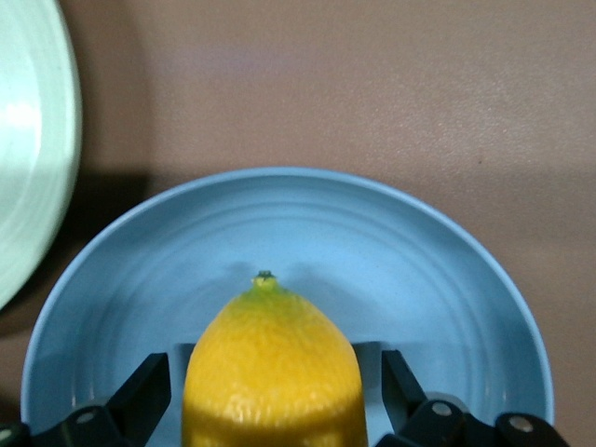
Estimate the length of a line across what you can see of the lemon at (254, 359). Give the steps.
Real span ≈ 5.3 cm
Endpoints: (190, 359), (356, 359)
Span in pixels = 356 − 190 = 166 px
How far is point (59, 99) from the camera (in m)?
0.120
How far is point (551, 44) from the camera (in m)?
0.136
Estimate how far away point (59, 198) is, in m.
0.121
